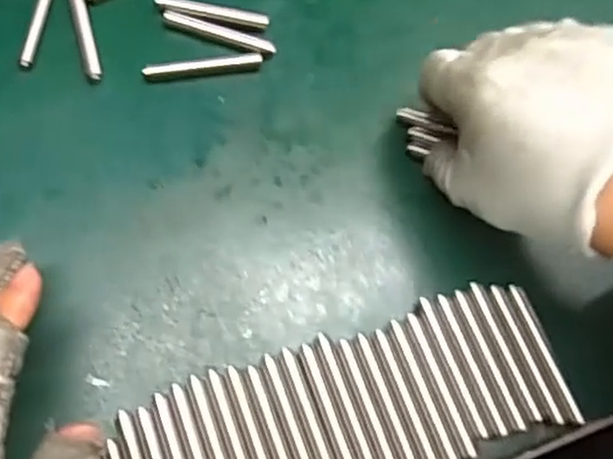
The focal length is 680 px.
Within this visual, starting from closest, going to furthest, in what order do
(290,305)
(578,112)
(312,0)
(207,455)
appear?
(578,112), (207,455), (290,305), (312,0)

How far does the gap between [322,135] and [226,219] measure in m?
0.063

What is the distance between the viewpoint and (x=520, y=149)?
254 mm

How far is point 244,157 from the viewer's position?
1.058 ft

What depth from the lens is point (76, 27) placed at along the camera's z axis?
0.328 m

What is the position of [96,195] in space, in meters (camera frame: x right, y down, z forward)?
(-0.099, -0.016, 0.310)

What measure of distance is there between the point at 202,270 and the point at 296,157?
70 mm

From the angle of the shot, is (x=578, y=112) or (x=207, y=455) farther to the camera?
(x=207, y=455)

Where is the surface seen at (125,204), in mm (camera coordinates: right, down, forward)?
(-85, -12, 311)

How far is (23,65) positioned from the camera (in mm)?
319

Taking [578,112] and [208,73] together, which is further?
[208,73]

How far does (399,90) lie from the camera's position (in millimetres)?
340

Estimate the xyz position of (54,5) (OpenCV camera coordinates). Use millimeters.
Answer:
(-130, -116, 330)

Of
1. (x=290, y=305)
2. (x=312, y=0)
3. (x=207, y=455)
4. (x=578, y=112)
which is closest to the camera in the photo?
(x=578, y=112)

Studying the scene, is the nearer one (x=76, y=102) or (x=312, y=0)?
(x=76, y=102)

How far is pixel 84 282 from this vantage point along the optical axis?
0.978 ft

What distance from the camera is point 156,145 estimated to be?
1.059 ft

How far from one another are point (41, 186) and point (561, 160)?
219mm

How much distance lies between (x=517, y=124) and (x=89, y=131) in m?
0.192

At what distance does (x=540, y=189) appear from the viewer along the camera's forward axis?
0.250m

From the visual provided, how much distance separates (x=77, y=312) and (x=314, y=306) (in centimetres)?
10.4

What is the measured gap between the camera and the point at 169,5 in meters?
0.337

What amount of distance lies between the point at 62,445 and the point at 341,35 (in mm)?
238
